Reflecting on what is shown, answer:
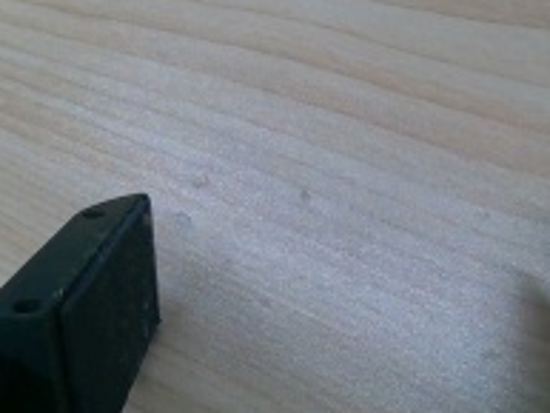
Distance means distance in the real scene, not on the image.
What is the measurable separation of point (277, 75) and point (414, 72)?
1.13 inches

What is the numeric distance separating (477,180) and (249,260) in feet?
0.149

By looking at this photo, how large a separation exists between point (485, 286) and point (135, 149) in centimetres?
7.1

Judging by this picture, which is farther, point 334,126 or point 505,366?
point 334,126

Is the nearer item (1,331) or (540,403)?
(1,331)

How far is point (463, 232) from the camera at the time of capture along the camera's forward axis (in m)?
0.111

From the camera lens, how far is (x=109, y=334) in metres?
0.076

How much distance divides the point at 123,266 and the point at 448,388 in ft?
0.179

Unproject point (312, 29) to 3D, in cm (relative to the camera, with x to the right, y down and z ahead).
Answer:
(0.8, -3.9, 13.6)

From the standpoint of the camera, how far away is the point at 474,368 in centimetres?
9.9

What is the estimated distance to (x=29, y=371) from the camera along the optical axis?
0.064 metres

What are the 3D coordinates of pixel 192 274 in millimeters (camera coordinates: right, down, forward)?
(-14, 12, 110)

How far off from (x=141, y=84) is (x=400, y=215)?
0.060 m

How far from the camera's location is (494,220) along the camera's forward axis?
111 millimetres

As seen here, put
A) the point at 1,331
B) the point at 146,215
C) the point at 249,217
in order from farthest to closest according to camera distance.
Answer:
the point at 249,217 > the point at 146,215 > the point at 1,331

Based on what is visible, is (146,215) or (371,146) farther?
(371,146)

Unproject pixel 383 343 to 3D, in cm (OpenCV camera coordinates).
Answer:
(1.8, 2.3, 10.2)

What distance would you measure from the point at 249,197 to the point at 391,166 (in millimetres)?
28

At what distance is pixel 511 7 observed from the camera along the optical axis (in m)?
0.137

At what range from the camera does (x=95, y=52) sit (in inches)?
5.34

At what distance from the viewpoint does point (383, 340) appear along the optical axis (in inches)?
4.02

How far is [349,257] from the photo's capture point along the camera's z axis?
110mm

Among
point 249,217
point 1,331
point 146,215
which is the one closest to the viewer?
point 1,331
